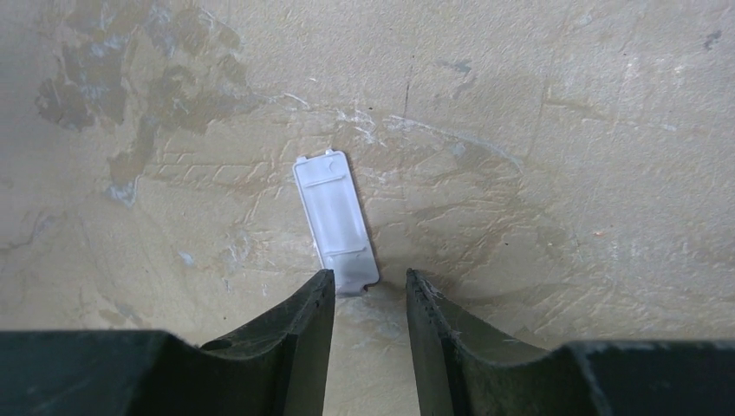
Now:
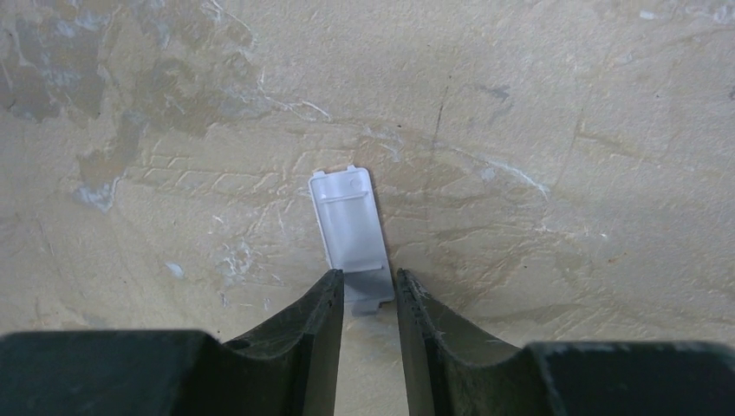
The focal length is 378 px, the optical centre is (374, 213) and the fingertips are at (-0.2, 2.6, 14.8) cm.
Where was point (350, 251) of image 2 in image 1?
[334, 234]
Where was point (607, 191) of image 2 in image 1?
[583, 158]
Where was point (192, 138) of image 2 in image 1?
[195, 135]
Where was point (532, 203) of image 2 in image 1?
[506, 176]
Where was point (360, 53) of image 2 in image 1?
[330, 43]
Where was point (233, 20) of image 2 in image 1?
[223, 26]
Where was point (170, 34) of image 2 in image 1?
[174, 44]
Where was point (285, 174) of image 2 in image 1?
[273, 162]
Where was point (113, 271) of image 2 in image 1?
[137, 262]
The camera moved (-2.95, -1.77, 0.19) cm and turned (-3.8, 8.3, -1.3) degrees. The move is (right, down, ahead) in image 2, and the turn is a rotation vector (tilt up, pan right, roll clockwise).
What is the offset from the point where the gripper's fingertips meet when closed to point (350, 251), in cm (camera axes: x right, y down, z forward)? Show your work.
Same point in image 1: (334, 234)
Lens distortion: small
With the camera's turn undone = (334, 234) rotated by (3.8, -8.3, 1.3) degrees = (277, 208)
Parallax in x = 277 - 350 = -73 px
Pixels from centre = 277 - 374 = -97 px
Depth = (focal length × move right - pixels from centre × move ahead) / parallax = (378 × (-2.95) - (-97) × 0.19) / (-73) = (-1115.1 - (-18.43)) / (-73) = -1096.67 / (-73) = 15.0 cm
Right of the camera = (x - centre x) × depth / focal length = (350 - 374) × 15.0 / 378 = -1.0 cm
Down from the camera = (y - centre y) × depth / focal length = (251 - 213) × 15.0 / 378 = 1.5 cm
Offset = (right, down, depth) - fingertips = (-1.0, 1.5, 15.0) - (-0.2, 2.6, 14.8) = (-0.8, -1.1, 0.2) cm
Would the fingertips close on that exact spot? maybe
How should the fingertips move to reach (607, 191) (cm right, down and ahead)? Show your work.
Same point in image 1: (583, 158)
Lens distortion: small
With the camera's turn undone = (583, 158) rotated by (3.8, -8.3, 1.3) degrees = (520, 140)
Parallax in x = 520 - 607 = -87 px
Pixels from centre = 520 - 374 = 146 px
Depth = (focal length × move right - pixels from centre × move ahead) / parallax = (378 × (-2.95) - 146 × 0.19) / (-87) = (-1115.1 - 27.74) / (-87) = -1142.84 / (-87) = 13.1 cm
Right of the camera = (x - centre x) × depth / focal length = (607 - 374) × 13.1 / 378 = 8.1 cm
Down from the camera = (y - centre y) × depth / focal length = (191 - 213) × 13.1 / 378 = -0.8 cm
Offset = (right, down, depth) - fingertips = (8.1, -0.8, 13.1) - (-0.2, 2.6, 14.8) = (8.3, -3.4, -1.7) cm
Would the fingertips close on that exact spot? no
